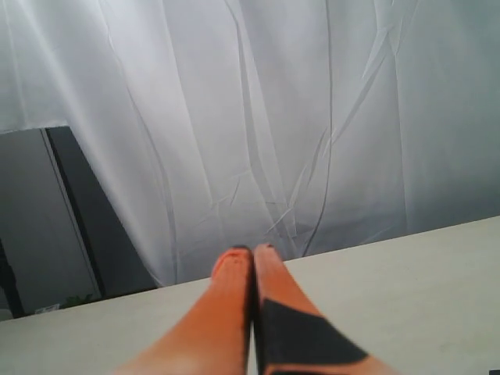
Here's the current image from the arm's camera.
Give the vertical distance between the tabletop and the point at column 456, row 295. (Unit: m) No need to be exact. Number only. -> 0.00
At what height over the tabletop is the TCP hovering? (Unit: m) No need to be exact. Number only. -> 0.33
